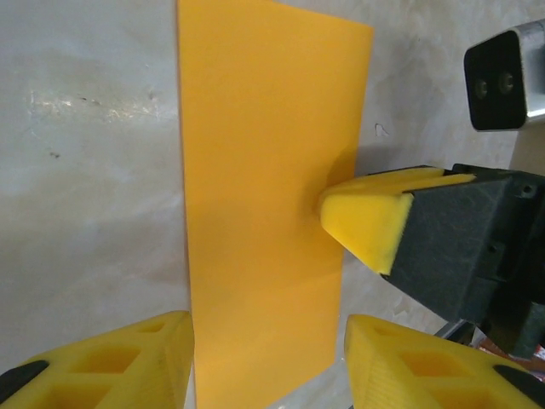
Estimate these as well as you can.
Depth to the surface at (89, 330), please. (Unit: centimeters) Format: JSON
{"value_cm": 11.2}
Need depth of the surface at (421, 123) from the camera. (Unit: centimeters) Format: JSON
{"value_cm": 22.3}
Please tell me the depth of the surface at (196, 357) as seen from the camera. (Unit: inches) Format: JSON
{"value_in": 5.8}
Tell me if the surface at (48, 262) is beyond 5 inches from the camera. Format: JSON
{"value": false}
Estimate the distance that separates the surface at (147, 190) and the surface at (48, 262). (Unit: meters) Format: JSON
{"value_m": 0.036}
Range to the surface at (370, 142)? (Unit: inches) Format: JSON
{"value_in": 7.5}
